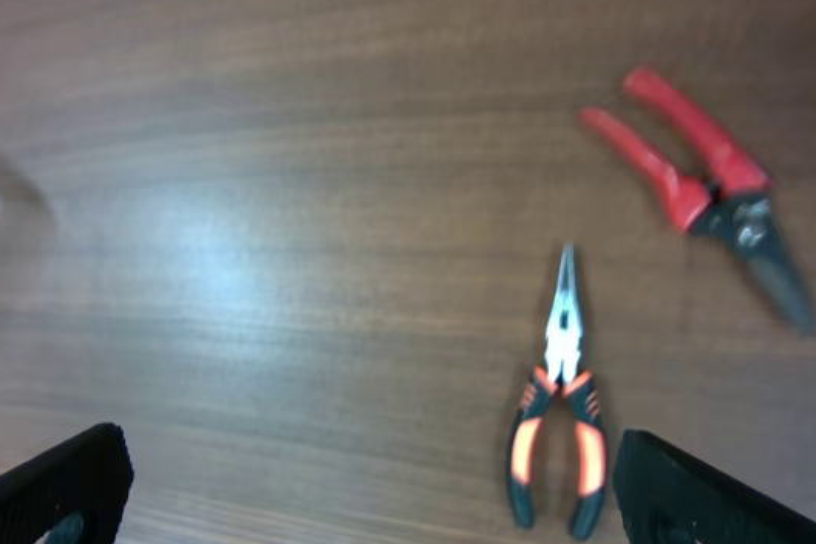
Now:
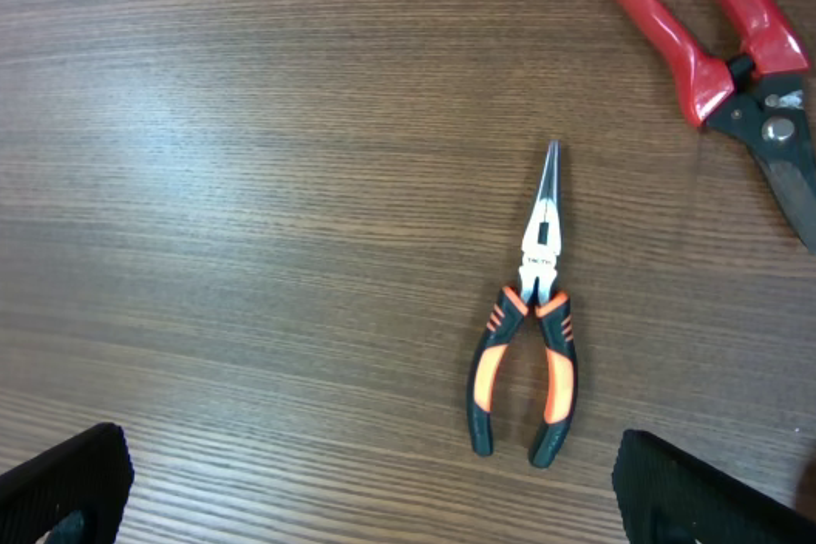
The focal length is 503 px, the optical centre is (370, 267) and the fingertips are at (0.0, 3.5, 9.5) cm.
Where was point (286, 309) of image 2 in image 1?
[341, 393]
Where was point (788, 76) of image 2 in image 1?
[754, 190]
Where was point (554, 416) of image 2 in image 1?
[588, 486]
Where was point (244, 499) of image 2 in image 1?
out of view
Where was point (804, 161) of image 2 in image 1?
[779, 257]
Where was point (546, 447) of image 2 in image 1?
[583, 518]
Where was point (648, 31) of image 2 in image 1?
[635, 159]
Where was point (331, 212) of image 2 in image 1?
[382, 307]
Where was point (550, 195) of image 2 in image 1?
[568, 287]
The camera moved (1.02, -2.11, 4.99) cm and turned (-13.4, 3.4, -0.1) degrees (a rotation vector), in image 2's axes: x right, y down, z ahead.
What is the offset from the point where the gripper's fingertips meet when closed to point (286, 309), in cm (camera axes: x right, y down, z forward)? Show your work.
In image 1: (341, 393)
Lens distortion: small
Corrected for the turn = (341, 393) rotated by (13.4, -3.4, 0.1) degrees = (312, 273)
Disparity in y = 273 - 309 = -36 px
Pixels from centre = 273 - 267 = 6 px
Depth = (focal length · move down - pixels from centre · move ahead) / disparity = (503 · (-2.11) - 6 · 4.99) / (-36) = (-1061.33 - 29.94) / (-36) = -1091.27 / (-36) = 30.3 cm
Right of the camera = (x - centre x) · depth / focal length = (286 - 370) · 30.3 / 503 = -5.1 cm
Down from the camera = (y - centre y) · depth / focal length = (309 - 267) · 30.3 / 503 = 2.5 cm
From the fingertips = (right, down, depth) - fingertips = (-5.1, 2.5, 30.3) - (0.0, 3.5, 9.5) = (-5.1, -1.0, 20.8) cm
Between the fingers? no
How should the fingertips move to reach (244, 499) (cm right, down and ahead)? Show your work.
In image 1: out of view, so can't triangulate
Estimated depth ≈ 31.5 cm
Right of the camera ≈ -8.0 cm
Down from the camera ≈ 14.7 cm
From the fingertips = (right, down, depth) - fingertips = (-8.0, 14.7, 31.5) - (0.0, 3.5, 9.5) = (-8.0, 11.2, 22.0) cm
Between the fingers? no
